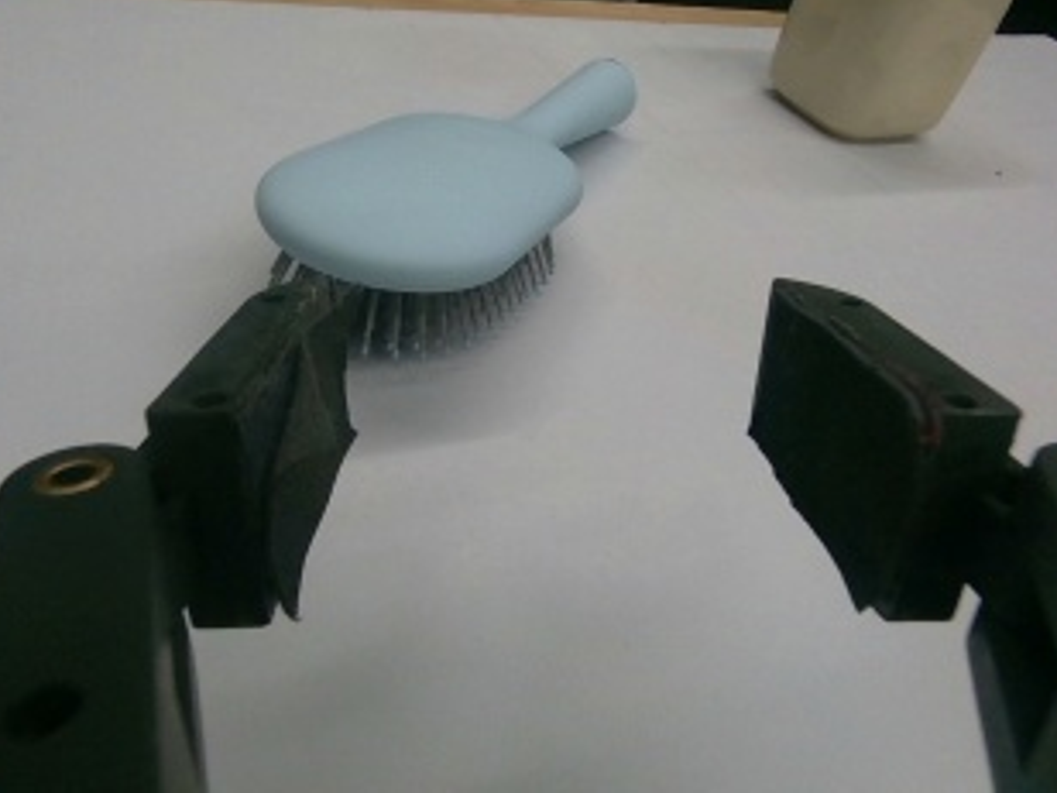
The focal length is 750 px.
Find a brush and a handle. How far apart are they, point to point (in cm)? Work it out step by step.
Brush: at (410, 211), depth ≈ 19.0 cm
Handle: at (588, 104), depth ≈ 30.5 cm
Difference across the image ≈ 9.1 cm
Depth difference = 30.5 - 19.0 = 11.5 cm
Total distance = √(difference across the image² + depth difference²) = √(9.1² + 11.5²) = 14.7 cm
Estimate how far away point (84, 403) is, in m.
0.179
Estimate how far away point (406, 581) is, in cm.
16.0
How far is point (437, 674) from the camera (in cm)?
14.7
